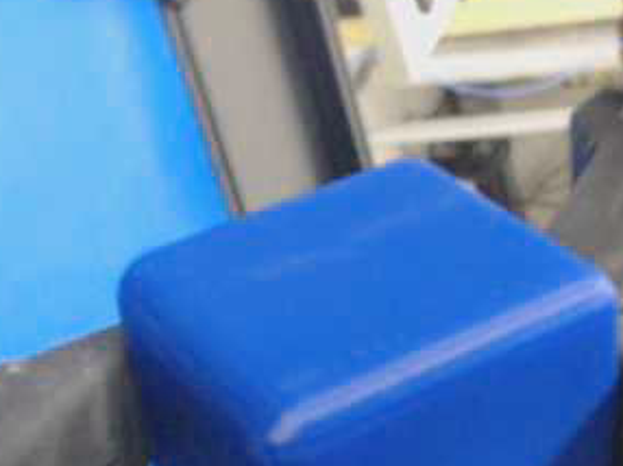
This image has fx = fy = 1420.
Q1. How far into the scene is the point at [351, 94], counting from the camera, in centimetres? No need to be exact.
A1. 85 centimetres

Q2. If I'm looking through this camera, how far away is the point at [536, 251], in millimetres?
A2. 143 millimetres

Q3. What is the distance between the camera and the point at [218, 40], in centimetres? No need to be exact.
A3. 73 centimetres

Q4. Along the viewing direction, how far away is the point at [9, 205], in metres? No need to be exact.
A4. 0.56 metres

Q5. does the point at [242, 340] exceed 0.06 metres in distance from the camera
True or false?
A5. true

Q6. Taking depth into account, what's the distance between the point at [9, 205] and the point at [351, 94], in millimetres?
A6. 329 millimetres

